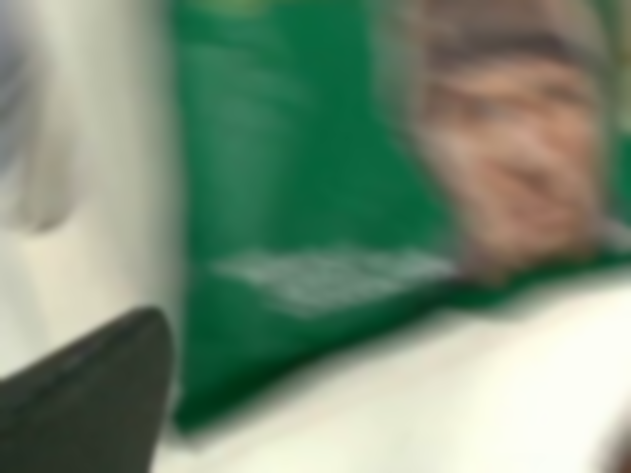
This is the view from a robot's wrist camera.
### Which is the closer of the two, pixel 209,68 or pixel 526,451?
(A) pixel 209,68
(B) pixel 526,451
A

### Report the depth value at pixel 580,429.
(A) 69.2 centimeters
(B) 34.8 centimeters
A

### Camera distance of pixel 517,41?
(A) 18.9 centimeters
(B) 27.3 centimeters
B

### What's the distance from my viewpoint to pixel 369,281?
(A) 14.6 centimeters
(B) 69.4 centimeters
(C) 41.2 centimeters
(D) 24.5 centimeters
D

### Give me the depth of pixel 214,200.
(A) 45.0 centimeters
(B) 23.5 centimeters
B

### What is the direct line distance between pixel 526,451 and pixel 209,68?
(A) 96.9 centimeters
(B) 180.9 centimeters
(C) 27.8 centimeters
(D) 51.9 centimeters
D

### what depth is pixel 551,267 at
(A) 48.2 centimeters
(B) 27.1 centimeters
B

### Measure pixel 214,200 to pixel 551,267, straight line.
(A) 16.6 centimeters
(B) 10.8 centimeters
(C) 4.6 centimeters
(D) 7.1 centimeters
B

